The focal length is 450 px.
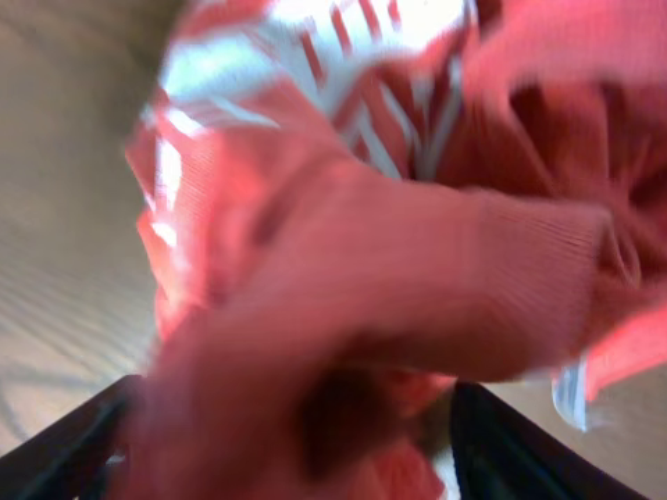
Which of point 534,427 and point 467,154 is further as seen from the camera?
point 467,154

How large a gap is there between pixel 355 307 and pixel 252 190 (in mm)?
32

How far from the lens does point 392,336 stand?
0.082m

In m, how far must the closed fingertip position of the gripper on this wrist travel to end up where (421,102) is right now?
0.109

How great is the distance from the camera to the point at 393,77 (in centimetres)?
15.4

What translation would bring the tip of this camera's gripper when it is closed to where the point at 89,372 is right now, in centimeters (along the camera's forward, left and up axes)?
(16.3, 13.8, -3.9)

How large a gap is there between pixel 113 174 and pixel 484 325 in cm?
22.8

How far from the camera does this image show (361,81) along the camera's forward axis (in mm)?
155

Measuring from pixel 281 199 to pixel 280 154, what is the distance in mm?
11

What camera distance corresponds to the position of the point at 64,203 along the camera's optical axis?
0.254 m

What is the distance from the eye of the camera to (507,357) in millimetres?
87

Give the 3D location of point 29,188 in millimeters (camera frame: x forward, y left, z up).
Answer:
(259, 185, 38)

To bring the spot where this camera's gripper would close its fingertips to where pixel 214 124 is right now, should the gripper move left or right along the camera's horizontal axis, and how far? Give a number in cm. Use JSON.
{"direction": "left", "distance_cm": 1.9}

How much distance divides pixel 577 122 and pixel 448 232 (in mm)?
84

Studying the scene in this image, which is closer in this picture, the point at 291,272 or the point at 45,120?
the point at 291,272

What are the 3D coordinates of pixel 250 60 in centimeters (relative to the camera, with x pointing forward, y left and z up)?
(14.7, 2.8, 6.3)

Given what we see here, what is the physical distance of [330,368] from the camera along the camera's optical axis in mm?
82

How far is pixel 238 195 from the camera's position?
0.302 ft

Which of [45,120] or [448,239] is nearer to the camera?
[448,239]

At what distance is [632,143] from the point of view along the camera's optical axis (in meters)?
0.147

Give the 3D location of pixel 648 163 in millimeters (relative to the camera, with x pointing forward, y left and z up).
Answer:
(148, -98, 27)

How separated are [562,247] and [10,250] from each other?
30.3 cm

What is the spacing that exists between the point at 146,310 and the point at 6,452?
0.497ft

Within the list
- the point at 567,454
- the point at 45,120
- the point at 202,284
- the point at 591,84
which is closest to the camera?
the point at 567,454

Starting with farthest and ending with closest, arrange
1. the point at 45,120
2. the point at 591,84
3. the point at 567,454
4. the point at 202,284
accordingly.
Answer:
the point at 45,120, the point at 591,84, the point at 202,284, the point at 567,454

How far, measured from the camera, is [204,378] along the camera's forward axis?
0.075 m

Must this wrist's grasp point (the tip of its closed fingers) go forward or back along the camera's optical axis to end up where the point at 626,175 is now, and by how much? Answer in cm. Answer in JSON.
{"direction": "forward", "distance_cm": 5.2}
